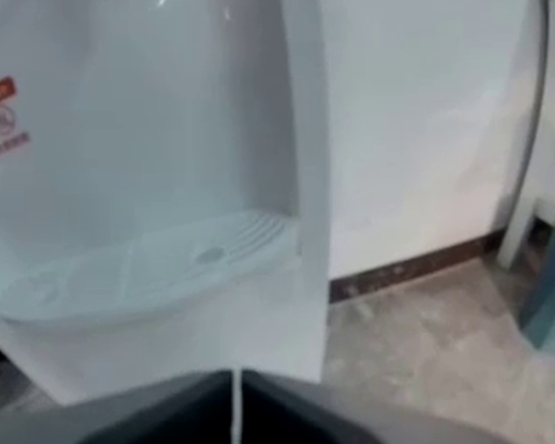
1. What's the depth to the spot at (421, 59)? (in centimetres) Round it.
~44 centimetres
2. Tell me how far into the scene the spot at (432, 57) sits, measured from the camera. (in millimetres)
~448 millimetres
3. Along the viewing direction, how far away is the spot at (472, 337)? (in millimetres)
~581 millimetres
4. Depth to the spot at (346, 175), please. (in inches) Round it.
~20 inches
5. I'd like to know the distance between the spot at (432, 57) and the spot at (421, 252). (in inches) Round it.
~18 inches
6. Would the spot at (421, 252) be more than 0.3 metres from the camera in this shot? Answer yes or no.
yes
